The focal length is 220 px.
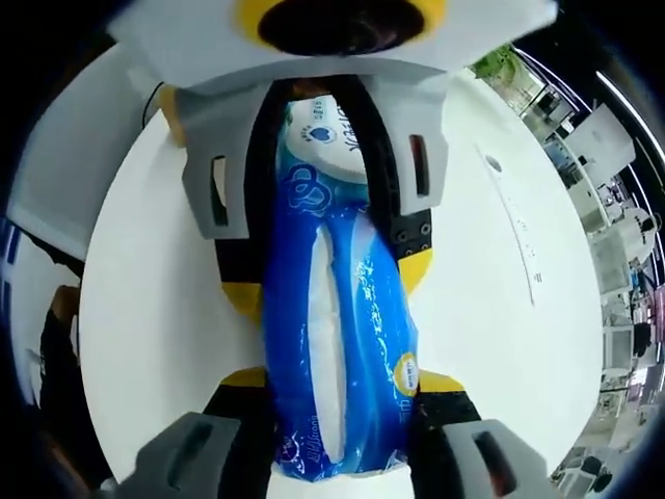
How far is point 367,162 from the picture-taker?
0.265ft

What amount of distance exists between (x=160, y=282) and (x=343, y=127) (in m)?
0.191

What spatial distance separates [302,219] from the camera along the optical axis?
9.5cm

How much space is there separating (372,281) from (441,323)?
0.123 meters

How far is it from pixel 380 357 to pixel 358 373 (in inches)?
0.41

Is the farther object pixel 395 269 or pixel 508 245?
pixel 508 245

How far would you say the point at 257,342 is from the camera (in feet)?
0.471

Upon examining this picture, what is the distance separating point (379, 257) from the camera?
0.094m

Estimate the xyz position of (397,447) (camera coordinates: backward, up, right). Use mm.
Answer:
(-60, -68, 21)

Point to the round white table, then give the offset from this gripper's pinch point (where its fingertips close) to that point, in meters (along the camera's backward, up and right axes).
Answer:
(509,312), offset (-0.072, 0.004, 0.186)

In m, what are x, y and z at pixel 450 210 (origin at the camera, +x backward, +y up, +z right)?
(-0.222, 0.066, 0.123)

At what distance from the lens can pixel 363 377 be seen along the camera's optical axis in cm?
7.3

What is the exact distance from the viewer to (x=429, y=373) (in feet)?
0.297

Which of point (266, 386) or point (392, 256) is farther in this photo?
point (392, 256)

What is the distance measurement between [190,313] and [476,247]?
28.5 centimetres

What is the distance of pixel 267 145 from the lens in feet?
0.237

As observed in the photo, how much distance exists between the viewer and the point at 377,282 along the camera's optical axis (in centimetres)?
9.0

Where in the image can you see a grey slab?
(62, 187)

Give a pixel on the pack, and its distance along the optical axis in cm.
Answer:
[333,333], 8.1 cm
